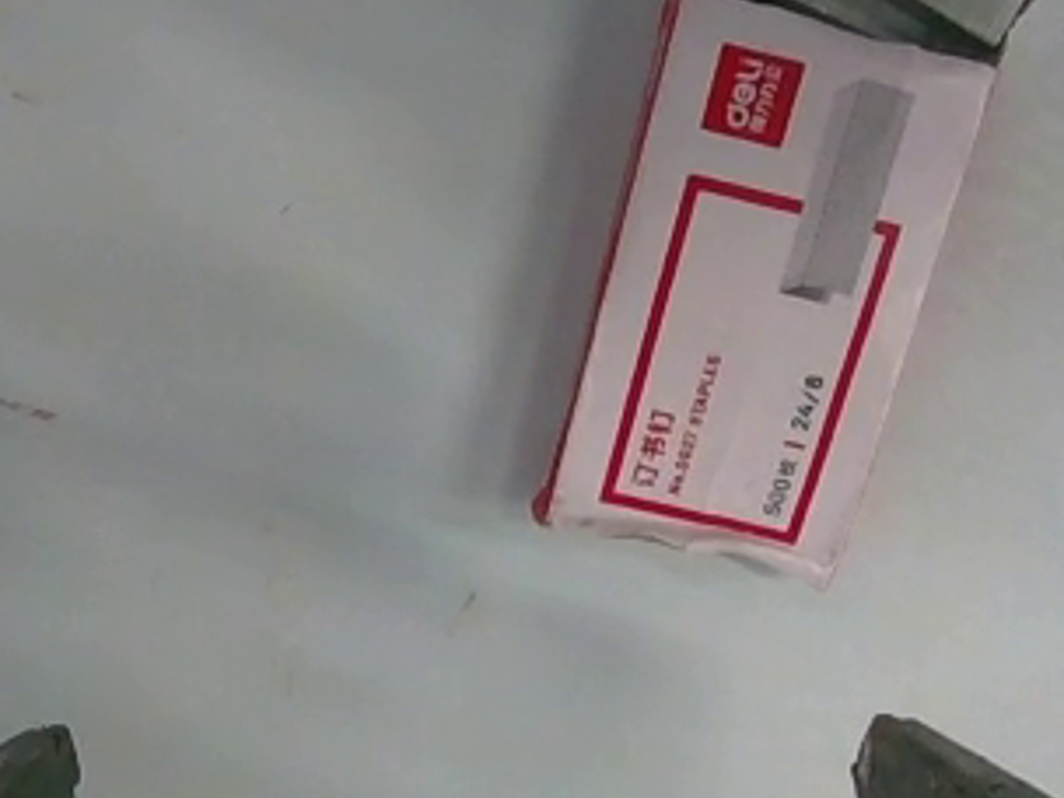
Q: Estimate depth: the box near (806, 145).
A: The depth is 16.0 centimetres.
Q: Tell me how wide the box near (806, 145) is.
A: It measures about 3.8 centimetres.
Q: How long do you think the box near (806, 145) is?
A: It comes to about 6.4 centimetres.
